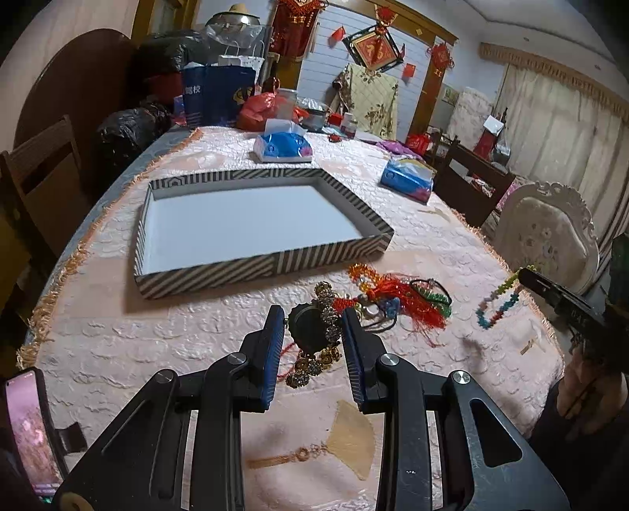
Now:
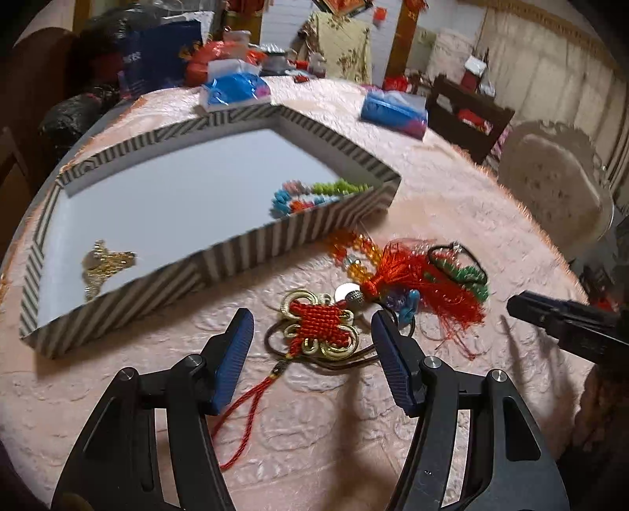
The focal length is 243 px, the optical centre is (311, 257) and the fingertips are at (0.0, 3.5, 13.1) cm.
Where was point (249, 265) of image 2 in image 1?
[297, 269]
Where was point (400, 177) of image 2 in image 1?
[393, 231]
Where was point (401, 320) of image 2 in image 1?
[388, 314]
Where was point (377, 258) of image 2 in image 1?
[378, 281]
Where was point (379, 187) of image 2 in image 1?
[378, 235]
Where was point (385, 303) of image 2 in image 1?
[379, 304]
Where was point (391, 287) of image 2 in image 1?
[383, 295]
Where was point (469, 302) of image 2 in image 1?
[435, 314]
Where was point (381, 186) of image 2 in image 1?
[380, 235]
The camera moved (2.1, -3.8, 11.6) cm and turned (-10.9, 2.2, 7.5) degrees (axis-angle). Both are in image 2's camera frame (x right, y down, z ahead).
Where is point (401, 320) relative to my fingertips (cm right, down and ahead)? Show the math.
Same point in image 1: (388, 314)
Lens distortion: small
Corrected for the turn = (388, 314) rotated by (10.9, -2.2, -7.5) degrees = (380, 257)
Disparity in y = 257 − 320 = -63 px
Pixels from centre = 257 − 257 = 0 px
Depth = (focal length × move down − pixels from centre × move ahead) / disparity = (243 × (-3.8) − 0 × 11.6) / (-63) = (-923.4 − 0) / (-63) = -923.4 / (-63) = 14.7 cm
Right of the camera ≈ 5.9 cm
Down from the camera ≈ 4.1 cm
Offset = (right, down, depth) − fingertips = (5.9, 4.1, 14.7) − (0.0, 3.5, 13.1) = (5.9, 0.6, 1.6) cm
If I closed now, would that point be between the fingertips? no
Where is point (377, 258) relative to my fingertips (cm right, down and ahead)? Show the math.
Same point in image 1: (378, 281)
Lens distortion: small
Corrected for the turn = (378, 281) rotated by (10.9, -2.2, -7.5) degrees = (368, 226)
Disparity in y = 226 − 258 = -32 px
Pixels from centre = 226 − 257 = -31 px
Depth = (focal length × move down − pixels from centre × move ahead) / disparity = (243 × (-3.8) − (-31) × 11.6) / (-32) = (-923.4 − (-359.6)) / (-32) = -563.8 / (-32) = 17.6 cm
Right of the camera ≈ 5.0 cm
Down from the camera ≈ 0.1 cm
Offset = (right, down, depth) − fingertips = (5.0, 0.1, 17.6) − (0.0, 3.5, 13.1) = (5.0, -3.4, 4.5) cm
If I closed now, would that point be between the fingertips? no
